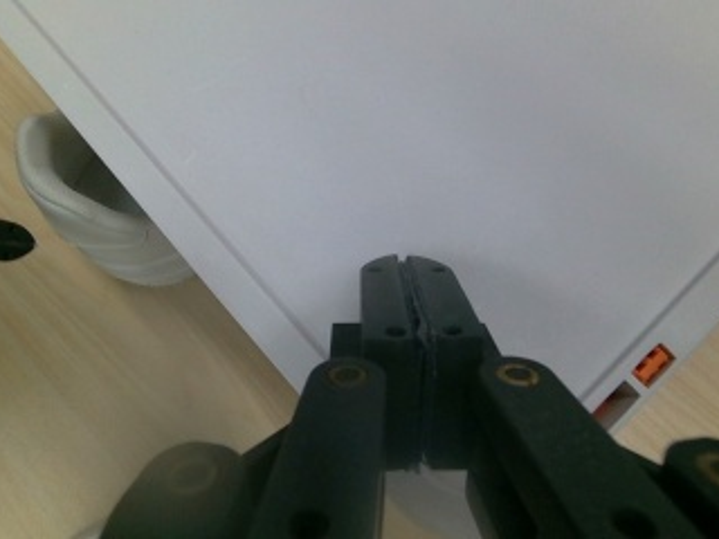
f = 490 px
Q: 270 millimetres: is point [594, 93] farther than that from the camera? Write 1 for yes and 0 for no.
A: 0
Q: Tell me which of point [684, 373] and point [205, 84] sits nearer to the lens.
A: point [205, 84]
Q: Quick one: point [126, 349] nearer the lens than point [610, 149]? Write 1 for yes and 0 for no.
A: 0
Q: Point [126, 349] to point [205, 84], how far?
A: about 202 millimetres
